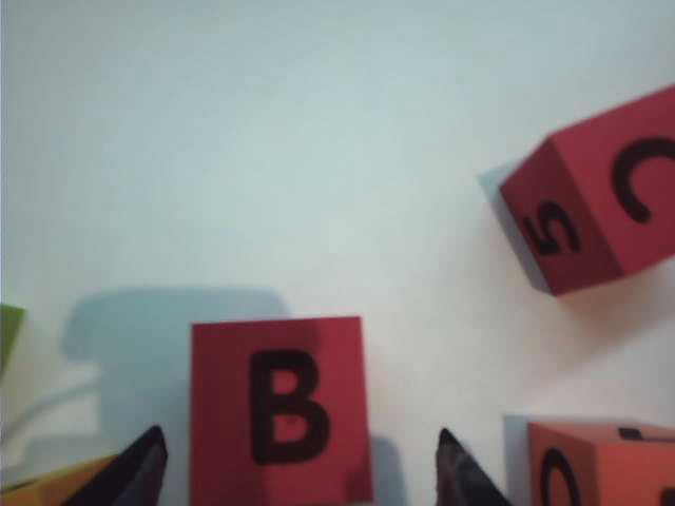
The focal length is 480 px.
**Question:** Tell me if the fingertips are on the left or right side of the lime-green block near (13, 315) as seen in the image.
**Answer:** right

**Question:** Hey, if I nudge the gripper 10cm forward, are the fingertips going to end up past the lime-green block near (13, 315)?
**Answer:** yes

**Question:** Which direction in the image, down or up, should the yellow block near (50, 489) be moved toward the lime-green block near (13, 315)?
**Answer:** up

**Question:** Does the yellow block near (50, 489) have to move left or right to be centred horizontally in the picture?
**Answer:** right

